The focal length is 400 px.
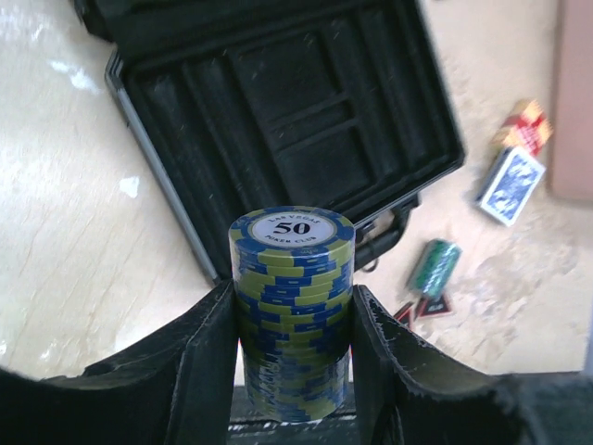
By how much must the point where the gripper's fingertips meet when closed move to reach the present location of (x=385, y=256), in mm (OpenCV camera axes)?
(107, 15, 326)

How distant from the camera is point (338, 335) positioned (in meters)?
0.12

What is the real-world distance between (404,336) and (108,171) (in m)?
0.32

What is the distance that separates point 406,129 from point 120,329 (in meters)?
0.36

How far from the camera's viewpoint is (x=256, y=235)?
123 mm

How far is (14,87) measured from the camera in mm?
315

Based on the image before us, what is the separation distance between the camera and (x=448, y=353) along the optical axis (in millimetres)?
530

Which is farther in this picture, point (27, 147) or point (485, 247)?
point (485, 247)

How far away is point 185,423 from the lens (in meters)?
0.07

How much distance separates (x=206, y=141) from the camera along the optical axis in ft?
1.18

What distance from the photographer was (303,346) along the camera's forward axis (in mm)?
120

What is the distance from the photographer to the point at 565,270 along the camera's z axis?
2.082 ft

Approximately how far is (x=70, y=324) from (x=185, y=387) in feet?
1.06

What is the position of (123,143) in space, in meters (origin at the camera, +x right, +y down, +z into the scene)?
(-0.147, -0.068, 0.348)

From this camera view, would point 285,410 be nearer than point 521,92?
Yes

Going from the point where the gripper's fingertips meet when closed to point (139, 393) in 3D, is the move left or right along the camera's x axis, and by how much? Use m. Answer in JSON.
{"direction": "left", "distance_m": 0.021}

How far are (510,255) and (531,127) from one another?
18.6cm

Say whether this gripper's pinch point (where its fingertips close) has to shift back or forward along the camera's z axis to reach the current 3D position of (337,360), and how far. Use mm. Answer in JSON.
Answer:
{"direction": "back", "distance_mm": 20}

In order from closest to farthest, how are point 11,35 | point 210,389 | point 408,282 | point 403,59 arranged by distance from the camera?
point 210,389
point 11,35
point 403,59
point 408,282

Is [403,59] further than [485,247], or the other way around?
[485,247]

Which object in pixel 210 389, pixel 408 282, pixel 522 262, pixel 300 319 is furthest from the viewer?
pixel 522 262

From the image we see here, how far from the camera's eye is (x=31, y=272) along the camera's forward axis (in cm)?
32.6

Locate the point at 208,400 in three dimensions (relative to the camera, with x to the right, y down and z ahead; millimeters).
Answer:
(-19, 38, 86)

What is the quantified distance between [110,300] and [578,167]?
61.6 centimetres

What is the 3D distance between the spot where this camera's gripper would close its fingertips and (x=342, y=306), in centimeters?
2.9

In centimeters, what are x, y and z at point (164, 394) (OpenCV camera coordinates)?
(-2.0, 2.6, 6.1)

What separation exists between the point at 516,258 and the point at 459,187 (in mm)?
161
